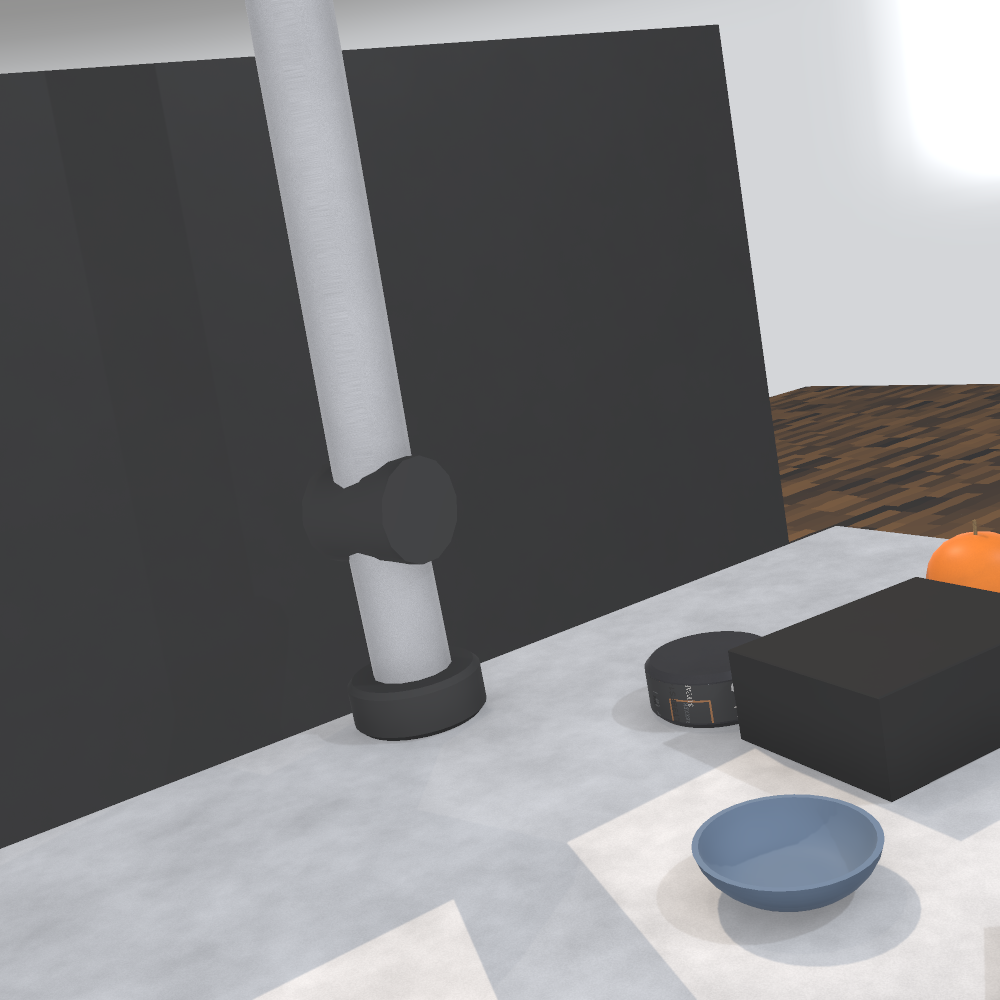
Operator: is the box @ (878, 686) behind the can @ (695, 679) depth-wise
1: No
2: Yes
Robot: 1
Operator: Depth check: which is nearer the camera, the surface at (327, 277) or the bowl @ (789, 851)?
1: the surface at (327, 277)
2: the bowl @ (789, 851)
Robot: 2
Operator: Could you work out the distance between the box @ (878, 686) and the can @ (695, 679)?
1: 3 inches
2: 17 inches
3: 10 inches
4: 6 inches
Robot: 4
Operator: Quick sanity check: the surface at (799, 831) more than 40 inches out from the camera?
1: Yes
2: No
Robot: 2
Operator: Depth reading at the surface at (706, 626)?
1: 35 inches
2: 22 inches
3: 58 inches
Robot: 1
